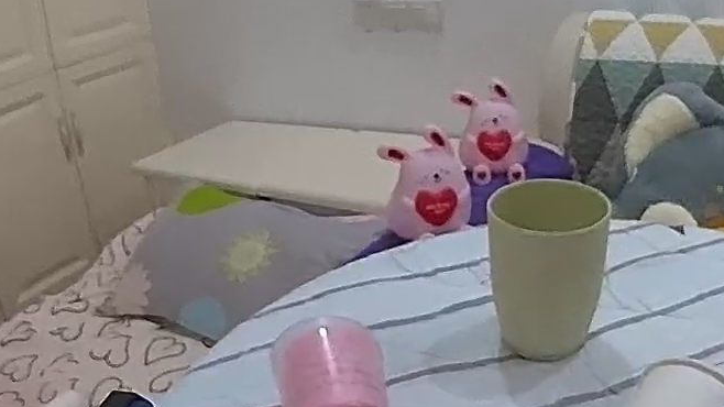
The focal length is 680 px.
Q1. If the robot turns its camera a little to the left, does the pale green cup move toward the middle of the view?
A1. no

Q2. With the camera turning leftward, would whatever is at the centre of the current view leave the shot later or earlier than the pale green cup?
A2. later

